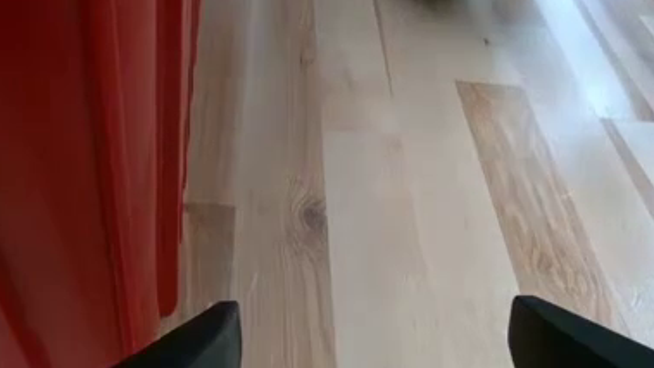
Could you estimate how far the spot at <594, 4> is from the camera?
Depth: 0.462 m.
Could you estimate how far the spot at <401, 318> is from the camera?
Depth: 0.235 m.
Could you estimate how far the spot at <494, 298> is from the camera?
Depth: 0.250 m.
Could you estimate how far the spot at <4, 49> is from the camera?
Depth: 0.095 m.
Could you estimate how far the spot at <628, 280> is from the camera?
Depth: 0.268 m.
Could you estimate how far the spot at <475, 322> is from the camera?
Depth: 0.240 m.
